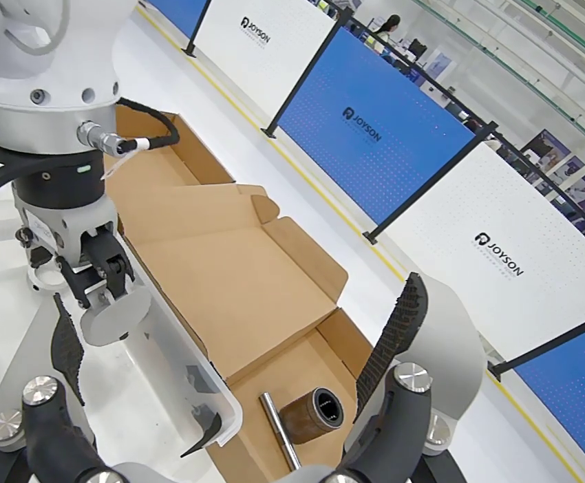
Find the thin metal rod. Give the pixel, then the depth in m. (280,429), 0.40 meters
Distance between the surface at (246,76) and the surface at (517,139) please 3.22 meters
Find a dark cylinder and give the pixel. (314,409)
